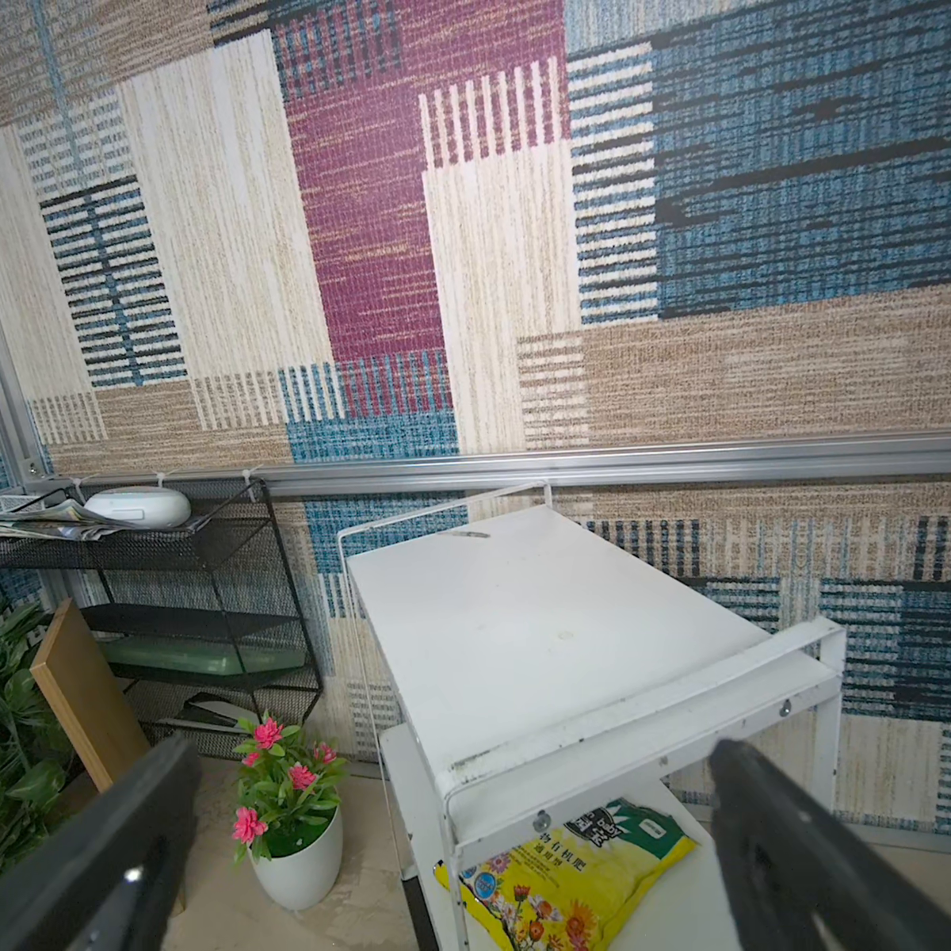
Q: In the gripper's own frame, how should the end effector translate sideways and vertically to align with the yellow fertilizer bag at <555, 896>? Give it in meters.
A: 0.062m right and 0.289m down.
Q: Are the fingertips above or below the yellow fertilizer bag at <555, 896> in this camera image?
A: Above.
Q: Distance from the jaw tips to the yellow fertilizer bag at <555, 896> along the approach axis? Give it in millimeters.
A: 129mm.
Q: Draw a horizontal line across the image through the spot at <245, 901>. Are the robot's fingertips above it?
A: Yes.
